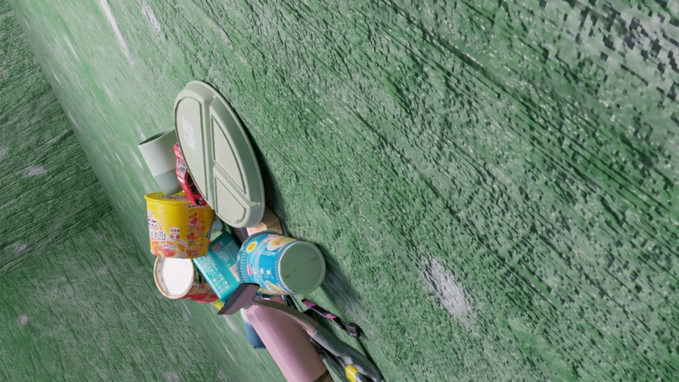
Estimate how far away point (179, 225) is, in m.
1.201
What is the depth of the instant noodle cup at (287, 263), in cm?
92.0
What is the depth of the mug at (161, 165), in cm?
124.5
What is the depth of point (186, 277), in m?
1.350
